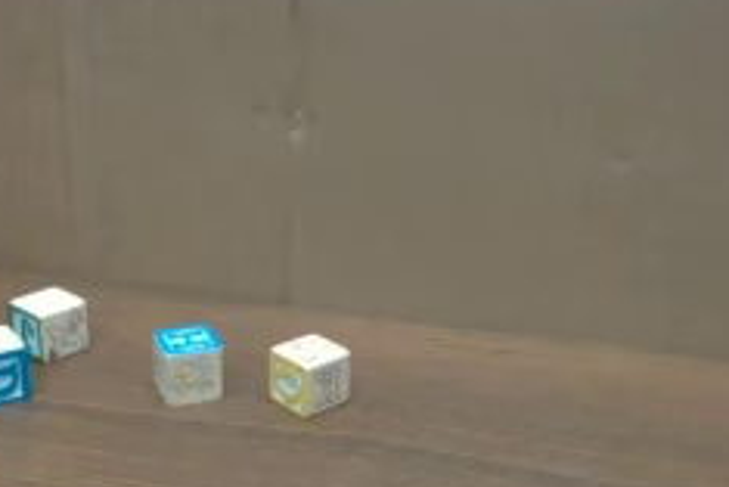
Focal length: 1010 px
<question>Determine whether the pale wooden cube seen at [308, 361] is wider than 3 in.</question>
<answer>no</answer>
<question>How far away does the pale wooden cube seen at [308, 361] sit from the point where this was shot (inches)?</question>
<answer>About 20.0 in.</answer>
